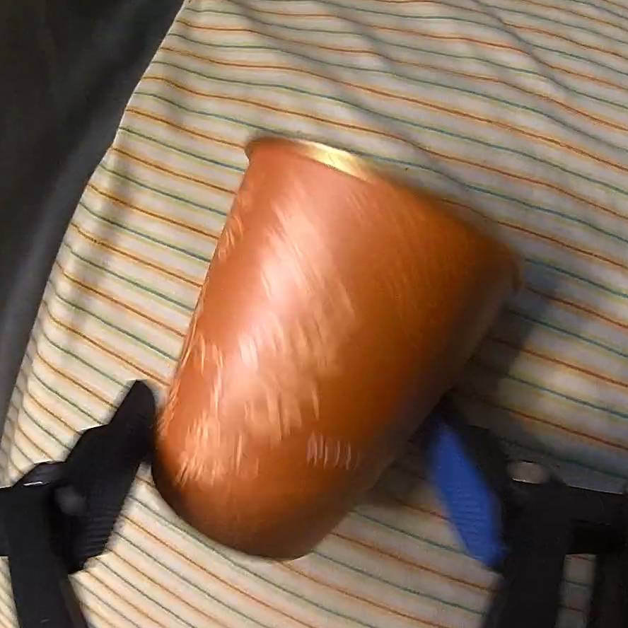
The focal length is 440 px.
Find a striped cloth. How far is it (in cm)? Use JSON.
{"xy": [612, 120], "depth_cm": 12.0}
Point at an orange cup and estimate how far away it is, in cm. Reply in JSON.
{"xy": [323, 346], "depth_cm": 7.3}
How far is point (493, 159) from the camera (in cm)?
13.2
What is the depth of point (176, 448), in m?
0.08
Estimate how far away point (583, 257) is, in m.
0.12
